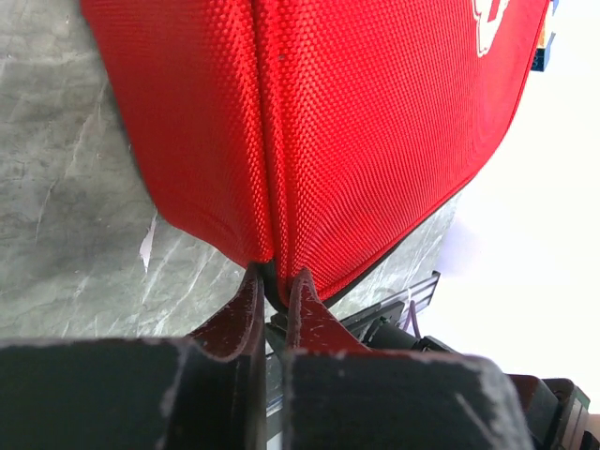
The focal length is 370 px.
Q: What's the distance from my viewpoint to point <554, 85>?
A: ~591 mm
Q: From this vantage point, how far off is point <210, 181>?
A: ~127 mm
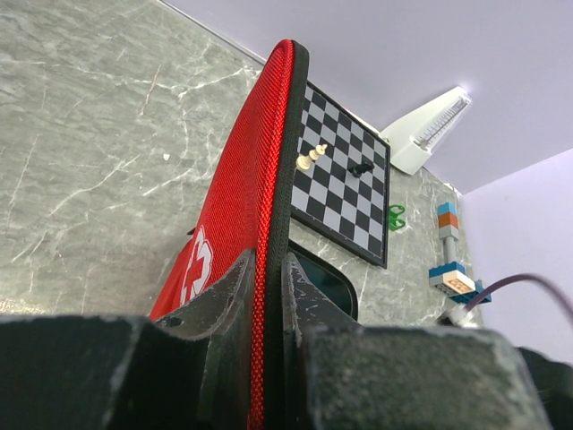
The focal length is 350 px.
Q: What's the distance from my viewpoint to point <70, 245>?
A: ~365 mm
Q: From this vantage point, how far off is point <17, 82>?
A: ~392 mm
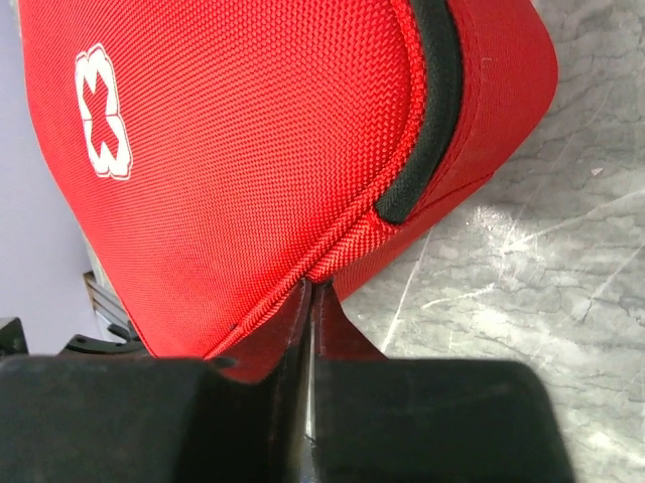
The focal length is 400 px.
Q: What's the distance from my viewpoint to point <284, 172>?
A: ~118 mm
Q: From this vantage point, how far off is point <590, 358>?
A: ~168 mm
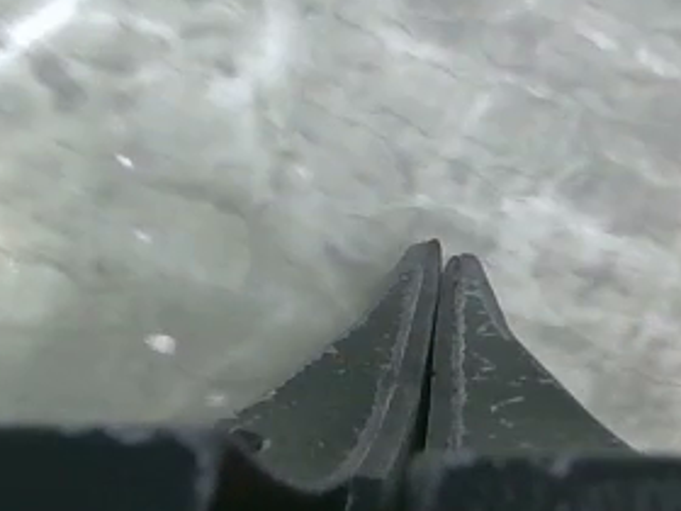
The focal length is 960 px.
Q: What's the distance from my viewpoint to point <57, 120>?
A: ~138 mm
Q: From this vantage point, how far off is point <468, 504>?
A: ~33 mm
